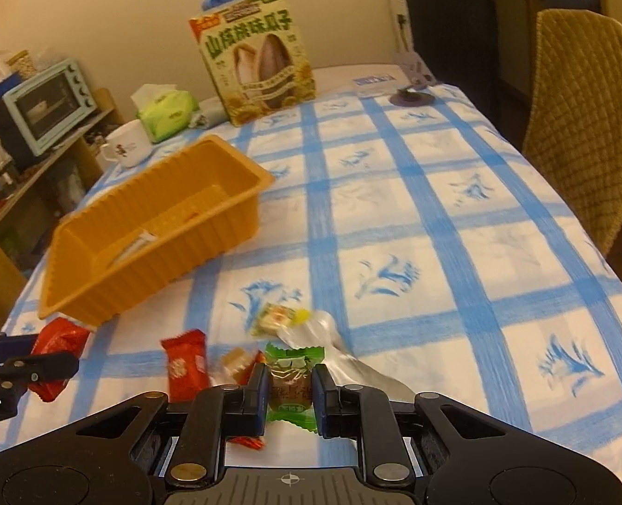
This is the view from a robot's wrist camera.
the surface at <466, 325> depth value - 24.1 centimeters.
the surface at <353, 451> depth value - 19.1 centimeters.
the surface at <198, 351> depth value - 24.7 centimeters.
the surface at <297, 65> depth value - 62.0 centimeters.
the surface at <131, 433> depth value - 6.1 centimeters.
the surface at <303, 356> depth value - 13.5 centimeters.
